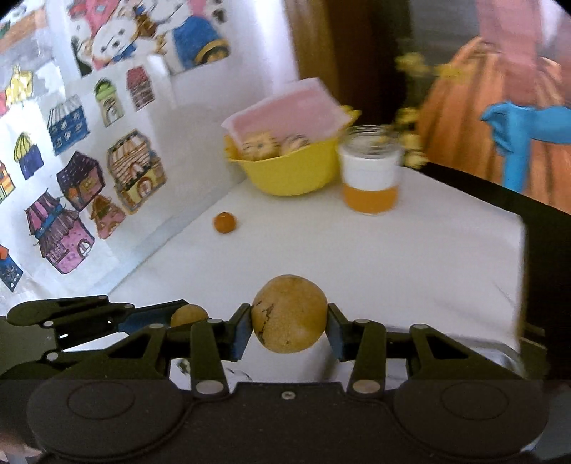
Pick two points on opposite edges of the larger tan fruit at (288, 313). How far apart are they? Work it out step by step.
True size ≈ 4.0 cm
Edges: (285, 353), (291, 275)
Size in the image = √((291 − 285)² + (353 − 275)²) = 78 px
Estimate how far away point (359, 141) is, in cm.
31.4
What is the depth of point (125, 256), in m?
0.337
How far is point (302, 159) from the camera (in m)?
0.331
